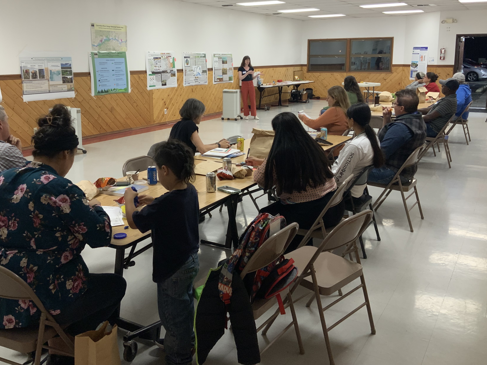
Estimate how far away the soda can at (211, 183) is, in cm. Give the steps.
Edge pixels: (211, 172), (210, 192)
Actual span parallel to the image plane ≈ 14.1 cm
Span in the image = √((211 − 210)² + (192 − 172)²) = 20 px
Focal length ≈ 440 px
Distance = focal length × actual span ÷ span in the image = 440 × 14.1 ÷ 20 = 310.2 cm
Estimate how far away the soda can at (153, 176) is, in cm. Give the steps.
Edge pixels: (151, 165), (153, 185)
Actual span parallel to the image plane ≈ 14.1 cm
Span in the image = √((153 − 151)² + (185 − 165)²) = 20 px
Distance = focal length × actual span ÷ span in the image = 440 × 14.1 ÷ 20 = 310.2 cm
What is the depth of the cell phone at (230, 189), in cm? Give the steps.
Edge pixels: (218, 187), (239, 192)
Actual span parallel to the image plane ≈ 15.3 cm
Span in the image = √((239 − 218)² + (192 − 187)²) = 22 px
Distance = focal length × actual span ÷ span in the image = 440 × 15.3 ÷ 22 = 306.0 cm
